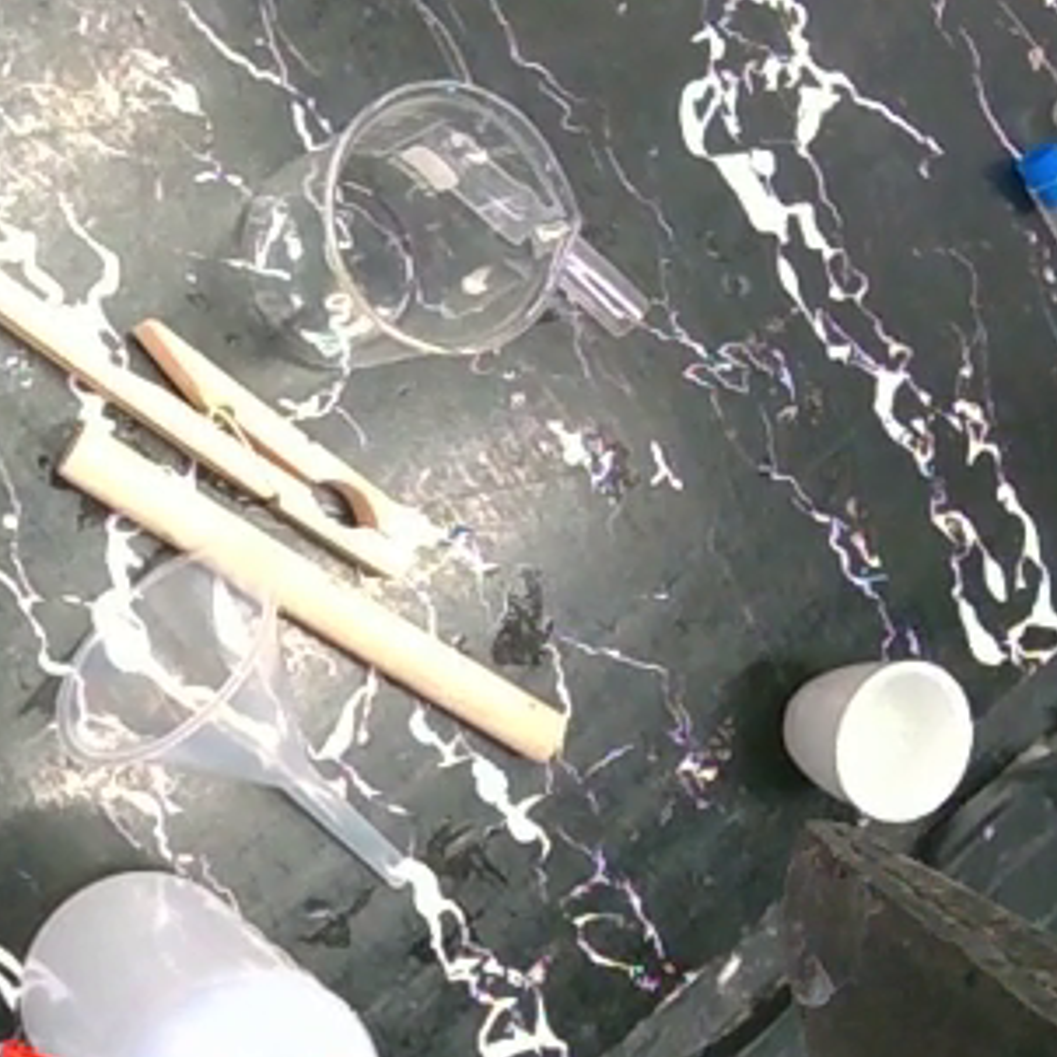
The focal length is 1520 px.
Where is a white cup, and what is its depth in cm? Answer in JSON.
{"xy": [880, 726], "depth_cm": 42.1}
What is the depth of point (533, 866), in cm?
42.4
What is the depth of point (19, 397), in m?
0.361
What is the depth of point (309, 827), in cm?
39.9
